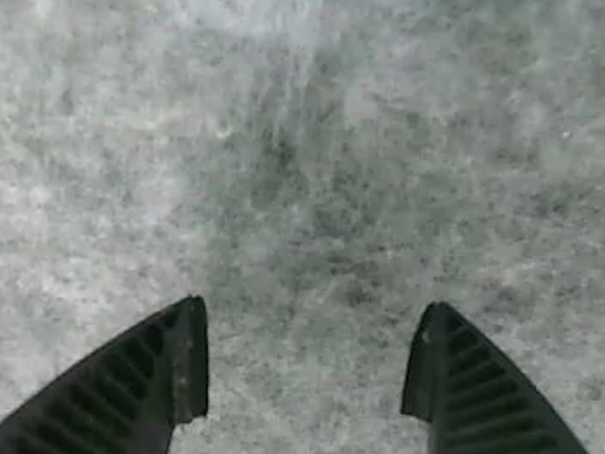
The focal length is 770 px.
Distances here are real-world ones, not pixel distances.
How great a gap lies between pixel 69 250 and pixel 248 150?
0.111 ft

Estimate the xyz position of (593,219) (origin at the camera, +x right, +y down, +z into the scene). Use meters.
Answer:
(0.048, -0.001, 0.130)

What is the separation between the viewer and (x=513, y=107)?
4.87 inches

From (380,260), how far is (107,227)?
0.149 feet

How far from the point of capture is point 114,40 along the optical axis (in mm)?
116

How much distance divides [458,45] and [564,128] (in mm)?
22

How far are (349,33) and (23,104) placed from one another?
52 millimetres

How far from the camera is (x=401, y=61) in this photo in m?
0.120

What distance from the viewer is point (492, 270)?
13.2 centimetres

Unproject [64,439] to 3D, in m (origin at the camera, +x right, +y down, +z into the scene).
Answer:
(-0.029, 0.026, 0.093)

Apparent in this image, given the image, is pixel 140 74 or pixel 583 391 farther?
pixel 583 391

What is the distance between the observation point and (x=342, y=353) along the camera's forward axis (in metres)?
0.134

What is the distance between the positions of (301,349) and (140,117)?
0.157 feet

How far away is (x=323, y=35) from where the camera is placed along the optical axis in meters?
0.118

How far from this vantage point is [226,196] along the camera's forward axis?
125mm

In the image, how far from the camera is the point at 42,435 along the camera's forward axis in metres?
0.093

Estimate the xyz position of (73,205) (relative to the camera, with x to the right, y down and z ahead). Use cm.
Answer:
(-3.7, -0.3, 12.3)

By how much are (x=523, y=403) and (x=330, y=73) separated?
0.055 meters

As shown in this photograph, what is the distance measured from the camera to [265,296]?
13.0 cm
